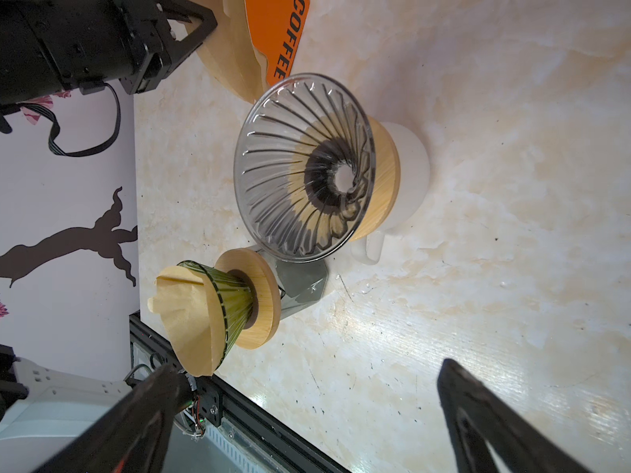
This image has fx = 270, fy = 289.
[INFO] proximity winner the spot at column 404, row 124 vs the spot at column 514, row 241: The spot at column 514, row 241.
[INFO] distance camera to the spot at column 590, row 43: 19.5 cm.
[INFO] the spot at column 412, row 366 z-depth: 29.5 cm.
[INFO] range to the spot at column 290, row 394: 40.3 cm.
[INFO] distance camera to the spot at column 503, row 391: 25.1 cm.
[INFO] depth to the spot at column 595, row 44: 19.4 cm.
